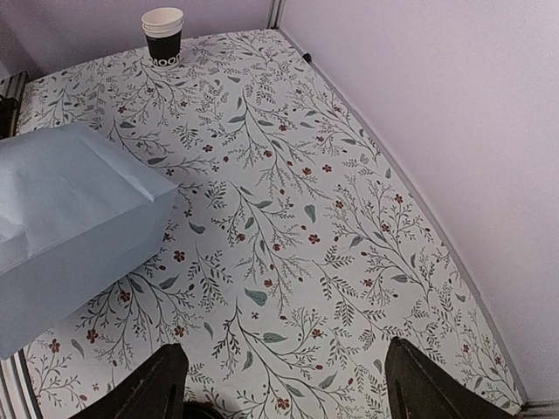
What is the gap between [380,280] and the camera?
434 millimetres

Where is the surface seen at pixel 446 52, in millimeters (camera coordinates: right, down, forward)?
(273, -254, 392)

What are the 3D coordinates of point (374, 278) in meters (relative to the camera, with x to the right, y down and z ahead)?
(0.144, 0.109, 0.435)

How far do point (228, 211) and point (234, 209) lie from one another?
0.010m

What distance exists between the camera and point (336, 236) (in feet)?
1.507

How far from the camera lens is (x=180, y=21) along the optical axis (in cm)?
49.9

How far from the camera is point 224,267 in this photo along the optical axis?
0.401 meters

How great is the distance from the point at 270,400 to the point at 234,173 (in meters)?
0.345

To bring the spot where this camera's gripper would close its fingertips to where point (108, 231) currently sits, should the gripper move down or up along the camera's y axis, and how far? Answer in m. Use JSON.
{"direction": "up", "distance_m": 0.030}

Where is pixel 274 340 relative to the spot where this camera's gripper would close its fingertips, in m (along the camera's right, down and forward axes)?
(-0.010, 0.121, 0.270)

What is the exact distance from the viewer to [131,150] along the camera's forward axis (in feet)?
1.524

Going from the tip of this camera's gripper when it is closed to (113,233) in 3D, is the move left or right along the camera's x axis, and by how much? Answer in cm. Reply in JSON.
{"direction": "left", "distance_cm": 16.3}

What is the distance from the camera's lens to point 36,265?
0.578ft

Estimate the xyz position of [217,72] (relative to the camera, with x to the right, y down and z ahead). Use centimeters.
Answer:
(-14.0, -29.9, 60.7)

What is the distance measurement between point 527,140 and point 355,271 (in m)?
0.332

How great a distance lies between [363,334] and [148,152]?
0.449 meters

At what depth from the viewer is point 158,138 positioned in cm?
48.8

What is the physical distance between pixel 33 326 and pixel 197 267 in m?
0.231

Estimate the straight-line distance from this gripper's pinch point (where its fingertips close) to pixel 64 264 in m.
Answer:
0.222

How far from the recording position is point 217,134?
51.6cm

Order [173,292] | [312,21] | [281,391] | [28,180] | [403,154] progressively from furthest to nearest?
[312,21] → [403,154] → [173,292] → [281,391] → [28,180]

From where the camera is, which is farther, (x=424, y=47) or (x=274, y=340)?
(x=424, y=47)

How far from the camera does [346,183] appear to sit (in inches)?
20.30

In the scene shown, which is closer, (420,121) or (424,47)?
(424,47)

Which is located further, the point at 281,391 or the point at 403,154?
the point at 403,154

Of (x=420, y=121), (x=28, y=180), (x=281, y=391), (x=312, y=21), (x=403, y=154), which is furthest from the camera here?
(x=312, y=21)

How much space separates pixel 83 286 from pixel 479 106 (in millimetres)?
579
